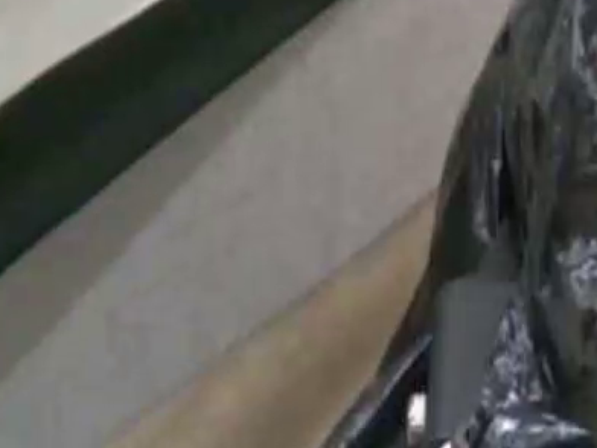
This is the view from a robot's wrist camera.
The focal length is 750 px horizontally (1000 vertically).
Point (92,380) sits 466 millimeters from the camera.
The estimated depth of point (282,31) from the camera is 393 millimeters.
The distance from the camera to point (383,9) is 452 millimeters.
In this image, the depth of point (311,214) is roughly 504 millimeters.
